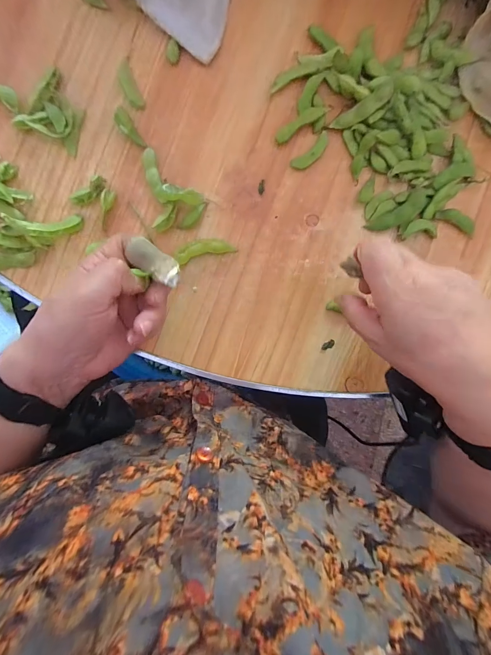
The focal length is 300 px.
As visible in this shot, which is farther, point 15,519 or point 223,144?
point 223,144

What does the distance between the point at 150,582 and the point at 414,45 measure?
479 mm

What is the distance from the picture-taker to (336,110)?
291mm

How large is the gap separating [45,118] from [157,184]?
10.8 cm

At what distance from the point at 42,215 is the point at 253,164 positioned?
199mm

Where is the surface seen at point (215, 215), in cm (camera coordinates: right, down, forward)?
(-2.8, -10.5, 28.7)

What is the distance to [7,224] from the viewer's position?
25.8cm

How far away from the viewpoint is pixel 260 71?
0.28 metres

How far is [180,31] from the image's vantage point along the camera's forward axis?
0.27 metres

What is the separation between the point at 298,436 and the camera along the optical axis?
276 mm

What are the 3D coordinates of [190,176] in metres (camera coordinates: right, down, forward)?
(-0.051, -0.140, 0.282)

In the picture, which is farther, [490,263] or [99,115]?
[490,263]

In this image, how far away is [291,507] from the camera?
0.23 metres

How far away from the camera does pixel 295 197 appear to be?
292 mm

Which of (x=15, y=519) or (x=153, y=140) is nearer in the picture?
(x=15, y=519)

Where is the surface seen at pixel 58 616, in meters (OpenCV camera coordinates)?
(-0.092, 0.142, 0.150)

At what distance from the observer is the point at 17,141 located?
0.889 ft

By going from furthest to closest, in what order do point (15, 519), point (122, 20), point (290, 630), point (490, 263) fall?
point (490, 263) → point (122, 20) → point (15, 519) → point (290, 630)

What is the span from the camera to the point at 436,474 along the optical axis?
30.3cm

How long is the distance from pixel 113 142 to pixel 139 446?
270 mm

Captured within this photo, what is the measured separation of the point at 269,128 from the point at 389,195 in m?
0.13

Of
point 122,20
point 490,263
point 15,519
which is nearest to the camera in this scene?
point 15,519

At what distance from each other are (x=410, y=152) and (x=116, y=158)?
0.903 feet
